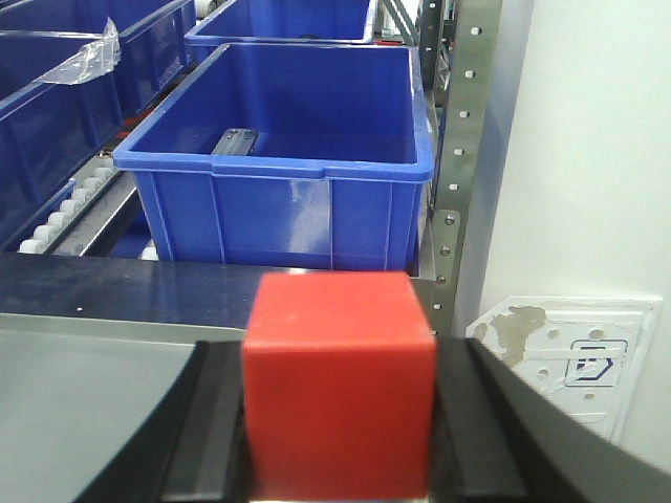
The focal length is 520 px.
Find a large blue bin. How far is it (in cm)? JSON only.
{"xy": [325, 193], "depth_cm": 57.1}
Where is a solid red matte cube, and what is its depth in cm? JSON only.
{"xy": [339, 346], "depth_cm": 8.3}
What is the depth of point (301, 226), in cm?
60.4
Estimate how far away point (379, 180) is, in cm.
54.5
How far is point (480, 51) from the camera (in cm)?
63.1
